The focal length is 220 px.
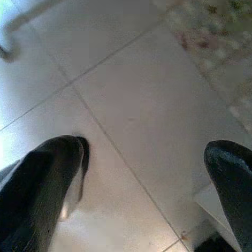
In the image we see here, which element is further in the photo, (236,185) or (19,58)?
(19,58)

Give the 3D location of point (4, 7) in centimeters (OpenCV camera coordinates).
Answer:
(-35.6, -34.7, 62.5)

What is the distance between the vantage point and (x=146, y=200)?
663 millimetres

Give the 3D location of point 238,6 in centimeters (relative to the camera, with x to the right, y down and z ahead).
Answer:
(34.2, -36.5, 65.9)

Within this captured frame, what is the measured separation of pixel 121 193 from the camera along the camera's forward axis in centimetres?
65.6

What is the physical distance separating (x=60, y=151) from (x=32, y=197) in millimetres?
24

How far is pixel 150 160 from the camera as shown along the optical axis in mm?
660

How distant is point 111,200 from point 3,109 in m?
0.417

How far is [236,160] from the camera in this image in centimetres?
7.7

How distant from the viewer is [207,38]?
0.657 m

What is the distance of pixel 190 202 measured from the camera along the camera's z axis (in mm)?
675

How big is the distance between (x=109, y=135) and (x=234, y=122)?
39.4 cm

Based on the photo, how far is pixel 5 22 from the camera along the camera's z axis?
2.048ft

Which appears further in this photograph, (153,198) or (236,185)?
(153,198)

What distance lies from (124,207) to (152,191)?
96mm

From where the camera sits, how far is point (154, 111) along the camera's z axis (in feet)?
2.161

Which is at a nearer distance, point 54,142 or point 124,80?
point 54,142

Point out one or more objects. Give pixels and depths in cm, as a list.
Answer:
- floor tiles [128, 98]: 65.2 cm
